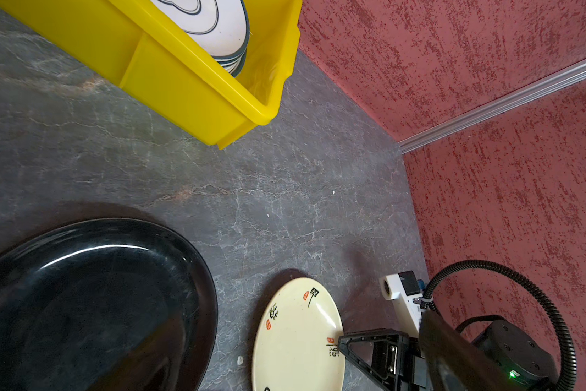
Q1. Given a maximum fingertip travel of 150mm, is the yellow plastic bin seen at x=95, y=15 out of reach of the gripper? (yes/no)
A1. Yes

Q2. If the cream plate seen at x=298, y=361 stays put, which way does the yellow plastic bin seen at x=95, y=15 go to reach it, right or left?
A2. right

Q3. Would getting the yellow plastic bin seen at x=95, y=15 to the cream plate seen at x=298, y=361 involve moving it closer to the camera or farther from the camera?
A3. farther

